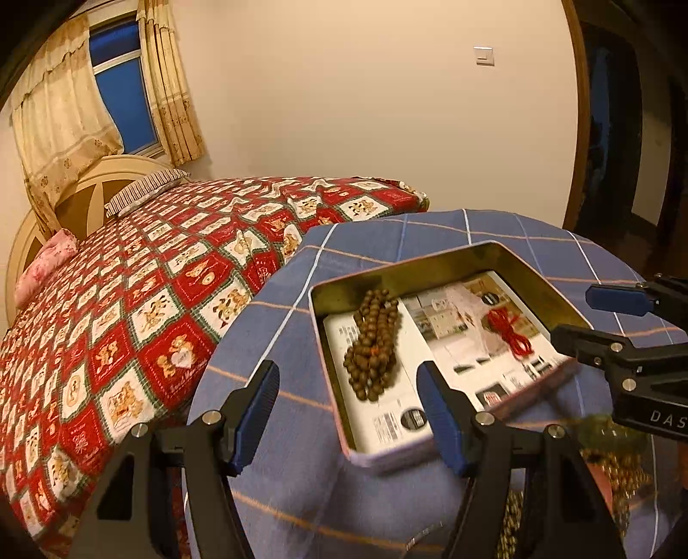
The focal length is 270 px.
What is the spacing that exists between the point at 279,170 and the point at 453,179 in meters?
1.387

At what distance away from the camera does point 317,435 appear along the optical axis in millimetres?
164

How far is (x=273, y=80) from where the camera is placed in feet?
4.478

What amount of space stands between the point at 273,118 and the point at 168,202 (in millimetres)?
1134

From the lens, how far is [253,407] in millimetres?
83

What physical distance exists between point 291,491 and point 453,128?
4.617 ft

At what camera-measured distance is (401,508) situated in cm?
11.8

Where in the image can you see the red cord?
(510, 331)

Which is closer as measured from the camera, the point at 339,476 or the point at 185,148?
the point at 339,476

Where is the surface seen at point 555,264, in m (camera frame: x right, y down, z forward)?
(0.269, -0.041, 0.260)

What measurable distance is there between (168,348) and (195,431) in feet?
0.812

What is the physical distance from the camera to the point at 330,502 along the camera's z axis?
0.125 m

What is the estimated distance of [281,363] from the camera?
21.2cm

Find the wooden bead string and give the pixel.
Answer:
(372,344)

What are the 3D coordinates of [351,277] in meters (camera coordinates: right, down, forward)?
(0.004, -0.016, 0.225)

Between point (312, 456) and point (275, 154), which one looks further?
point (275, 154)

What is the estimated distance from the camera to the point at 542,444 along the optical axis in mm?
58

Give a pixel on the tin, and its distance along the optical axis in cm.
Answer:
[434,265], 24.1 cm

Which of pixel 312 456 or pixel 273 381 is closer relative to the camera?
pixel 273 381

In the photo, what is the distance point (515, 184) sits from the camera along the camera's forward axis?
39.35 inches
